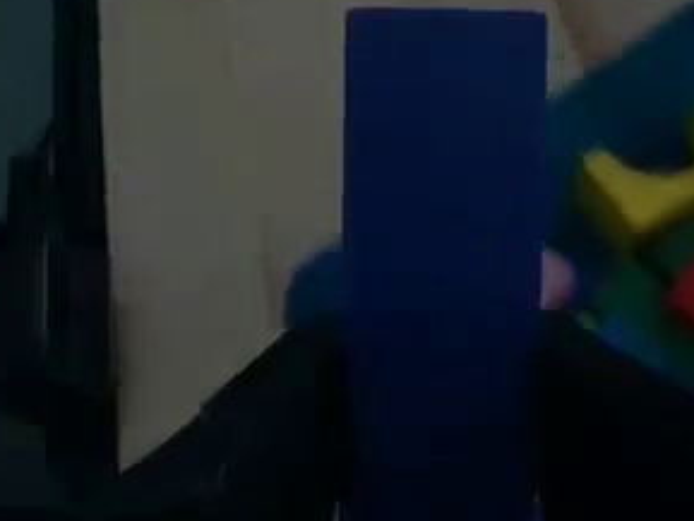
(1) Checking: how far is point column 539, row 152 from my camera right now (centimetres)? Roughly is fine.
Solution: about 9 cm
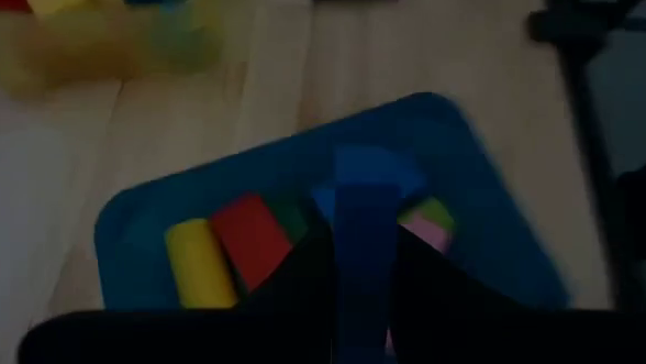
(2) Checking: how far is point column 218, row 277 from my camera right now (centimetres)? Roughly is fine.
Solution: about 18 cm
